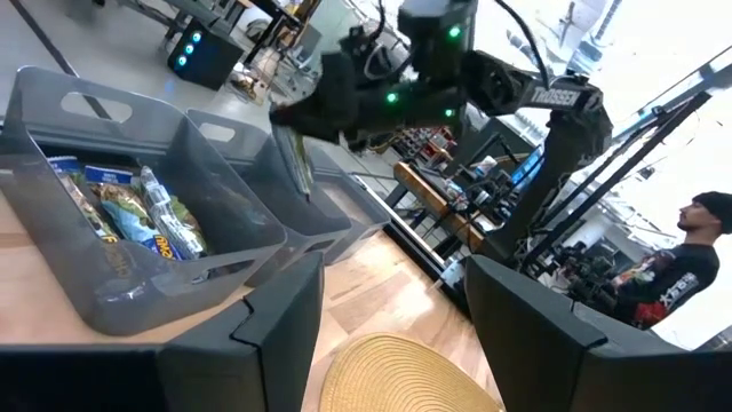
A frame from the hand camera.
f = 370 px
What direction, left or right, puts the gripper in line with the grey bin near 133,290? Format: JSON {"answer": "left"}
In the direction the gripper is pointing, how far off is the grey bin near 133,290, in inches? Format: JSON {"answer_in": 4}
